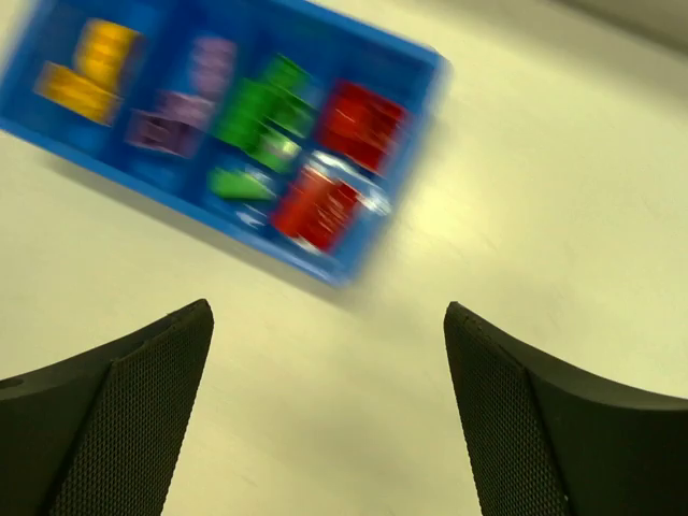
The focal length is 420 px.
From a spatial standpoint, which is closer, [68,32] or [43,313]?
[68,32]

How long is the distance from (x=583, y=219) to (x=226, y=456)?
1.337ft

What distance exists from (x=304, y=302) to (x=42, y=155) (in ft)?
1.050

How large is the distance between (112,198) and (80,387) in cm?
41.1

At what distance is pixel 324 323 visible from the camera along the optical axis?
0.405 metres

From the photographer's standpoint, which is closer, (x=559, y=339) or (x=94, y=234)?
(x=559, y=339)

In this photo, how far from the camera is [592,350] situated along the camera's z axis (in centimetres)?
38.4

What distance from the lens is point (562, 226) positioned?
0.391m

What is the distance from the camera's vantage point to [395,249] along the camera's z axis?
1.322ft

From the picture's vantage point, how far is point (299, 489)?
39.9 cm

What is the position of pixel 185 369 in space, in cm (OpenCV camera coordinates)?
(-4.8, 3.2, 12.6)

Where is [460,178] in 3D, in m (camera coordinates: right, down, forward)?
(0.111, -0.082, 0.401)

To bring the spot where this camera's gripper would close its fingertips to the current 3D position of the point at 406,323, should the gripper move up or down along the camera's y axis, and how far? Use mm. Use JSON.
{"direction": "down", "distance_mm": 39}

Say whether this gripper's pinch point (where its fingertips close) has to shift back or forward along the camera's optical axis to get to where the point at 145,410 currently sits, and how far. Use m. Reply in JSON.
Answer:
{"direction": "back", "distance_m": 0.048}

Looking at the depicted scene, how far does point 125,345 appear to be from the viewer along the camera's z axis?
0.332ft

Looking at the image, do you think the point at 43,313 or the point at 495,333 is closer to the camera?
the point at 495,333

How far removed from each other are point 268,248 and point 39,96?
0.269 m

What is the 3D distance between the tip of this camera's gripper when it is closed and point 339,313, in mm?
257

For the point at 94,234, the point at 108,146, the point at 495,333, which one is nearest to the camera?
the point at 495,333

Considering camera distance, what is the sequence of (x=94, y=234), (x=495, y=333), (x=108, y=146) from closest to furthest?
(x=495, y=333)
(x=108, y=146)
(x=94, y=234)

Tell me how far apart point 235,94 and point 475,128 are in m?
0.228

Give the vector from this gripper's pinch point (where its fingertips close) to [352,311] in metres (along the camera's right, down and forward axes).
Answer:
(0.014, 0.028, 0.254)

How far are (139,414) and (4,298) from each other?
45.4 cm

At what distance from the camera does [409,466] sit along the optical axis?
392mm

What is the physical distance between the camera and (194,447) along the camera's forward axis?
16.11 inches

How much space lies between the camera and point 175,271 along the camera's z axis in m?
0.420

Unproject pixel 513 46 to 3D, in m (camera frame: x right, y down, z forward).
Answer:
(0.163, -0.211, 0.403)
